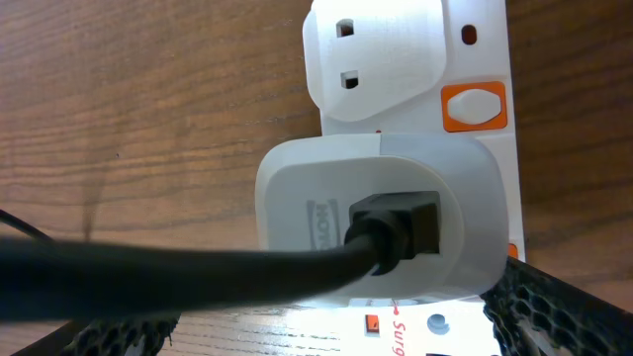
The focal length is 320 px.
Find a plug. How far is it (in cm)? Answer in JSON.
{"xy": [374, 43], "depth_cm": 10.6}
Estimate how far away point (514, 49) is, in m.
0.119
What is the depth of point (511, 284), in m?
0.083
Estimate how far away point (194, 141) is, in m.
0.167
